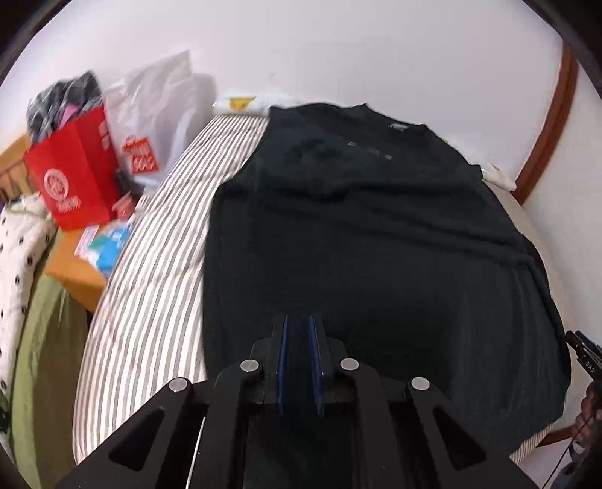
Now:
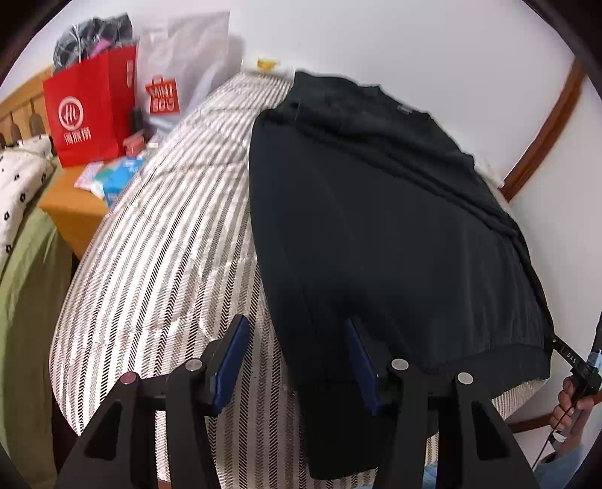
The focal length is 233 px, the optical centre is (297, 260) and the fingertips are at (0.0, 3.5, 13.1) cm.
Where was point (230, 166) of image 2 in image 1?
[187, 274]
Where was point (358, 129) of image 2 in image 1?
[331, 188]
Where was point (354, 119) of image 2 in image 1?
[326, 176]
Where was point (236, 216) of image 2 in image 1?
[191, 347]
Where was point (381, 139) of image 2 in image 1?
[363, 190]
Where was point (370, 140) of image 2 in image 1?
[349, 194]
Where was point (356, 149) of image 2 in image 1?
[333, 212]
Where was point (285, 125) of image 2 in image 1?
[246, 198]
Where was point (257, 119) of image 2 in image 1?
[215, 196]
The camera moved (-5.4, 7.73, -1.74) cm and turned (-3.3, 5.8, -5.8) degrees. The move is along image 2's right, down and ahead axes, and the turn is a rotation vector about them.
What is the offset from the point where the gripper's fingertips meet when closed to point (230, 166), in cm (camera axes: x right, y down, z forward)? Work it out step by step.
Match in image 1: (187, 274)
Lens distortion: too large to triangulate
Depth ≈ 19.4 cm
Right of the camera ≈ -6.1 cm
Down from the camera ≈ -8.6 cm
Offset = (right, down, depth) − fingertips = (-6.1, -8.6, 19.4) − (0.0, 3.5, 13.1) = (-6.1, -12.1, 6.3) cm
If I closed now, would that point be between the fingertips? no
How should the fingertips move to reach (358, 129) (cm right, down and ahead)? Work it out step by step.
Match in image 1: (331, 188)
Lens distortion: too large to triangulate
Depth ≈ 25.0 cm
Right of the camera ≈ 7.5 cm
Down from the camera ≈ -16.3 cm
Offset = (right, down, depth) − fingertips = (7.5, -16.3, 25.0) − (0.0, 3.5, 13.1) = (7.5, -19.8, 11.9) cm
If I closed now, would that point be between the fingertips? no
